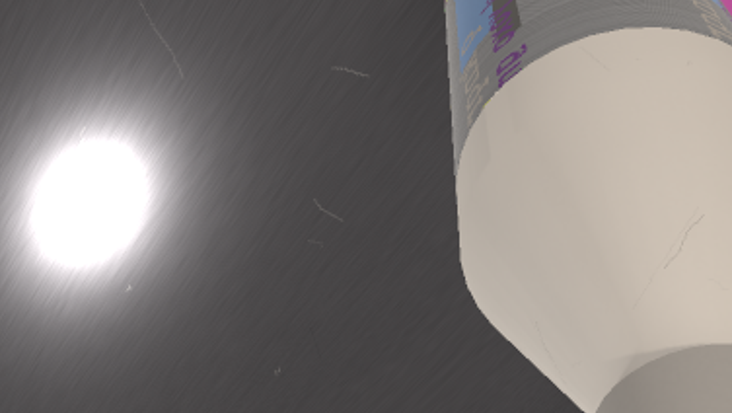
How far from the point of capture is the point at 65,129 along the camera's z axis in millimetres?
281

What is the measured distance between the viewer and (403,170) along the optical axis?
0.284m

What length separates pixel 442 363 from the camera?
33.2cm

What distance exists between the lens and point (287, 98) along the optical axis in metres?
0.271

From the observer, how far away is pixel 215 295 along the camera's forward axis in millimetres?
318

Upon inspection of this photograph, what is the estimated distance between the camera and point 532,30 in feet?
0.515

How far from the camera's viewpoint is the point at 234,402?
0.348 metres

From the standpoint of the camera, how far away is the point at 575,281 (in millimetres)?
124
